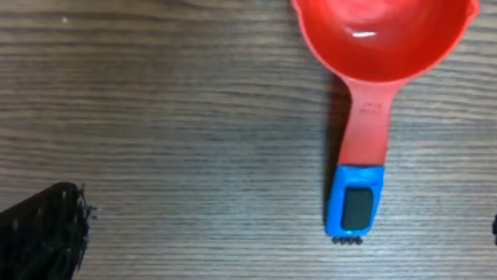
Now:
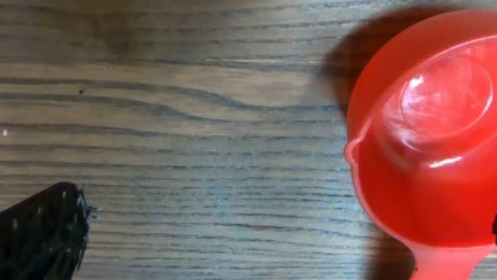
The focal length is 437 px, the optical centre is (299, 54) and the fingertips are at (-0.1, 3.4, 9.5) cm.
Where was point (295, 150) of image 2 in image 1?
[269, 30]
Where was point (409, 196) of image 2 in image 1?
[348, 50]
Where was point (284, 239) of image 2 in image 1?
[264, 104]
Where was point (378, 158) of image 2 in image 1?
[321, 18]
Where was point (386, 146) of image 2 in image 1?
[329, 12]
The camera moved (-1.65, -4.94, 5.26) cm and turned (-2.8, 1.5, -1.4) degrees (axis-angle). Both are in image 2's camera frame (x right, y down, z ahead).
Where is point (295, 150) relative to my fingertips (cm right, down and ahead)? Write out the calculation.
Match in image 1: (269, 30)
Lens distortion: small
Without the rotation = (269, 30) rotated by (2.8, -1.5, 1.4) degrees = (258, 8)
Shift in y = 8 - 150 = -142 px
Pixels from centre = 8 - 54 = -46 px
Depth = (focal length * move down - pixels from centre * move ahead) / shift = (437 * (-4.94) - (-46) * 5.26) / (-142) = (-2158.78 - (-241.96)) / (-142) = -1916.82 / (-142) = 13.5 cm
Right of the camera = (x - centre x) * depth / focal length = (295 - 299) * 13.5 / 437 = -0.1 cm
Down from the camera = (y - centre y) * depth / focal length = (150 - 54) * 13.5 / 437 = 3.0 cm
Offset = (right, down, depth) - fingertips = (-0.1, 3.0, 13.5) - (-0.1, 3.4, 9.5) = (0.0, -0.4, 4.0) cm
If I closed now, would that point be between the fingertips? no
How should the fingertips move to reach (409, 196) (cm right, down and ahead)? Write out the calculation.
Match in image 1: (348, 50)
Lens distortion: small
Without the rotation = (348, 50) rotated by (2.8, -1.5, 1.4) degrees = (337, 30)
Shift in y = 30 - 196 = -166 px
Pixels from centre = 30 - 54 = -24 px
Depth = (focal length * move down - pixels from centre * move ahead) / shift = (437 * (-4.94) - (-24) * 5.26) / (-166) = (-2158.78 - (-126.24)) / (-166) = -2032.54 / (-166) = 12.2 cm
Right of the camera = (x - centre x) * depth / focal length = (409 - 299) * 12.2 / 437 = 3.1 cm
Down from the camera = (y - centre y) * depth / focal length = (196 - 54) * 12.2 / 437 = 4.0 cm
Offset = (right, down, depth) - fingertips = (3.1, 4.0, 12.2) - (-0.1, 3.4, 9.5) = (3.2, 0.6, 2.7) cm
If I closed now, would that point be between the fingertips? no
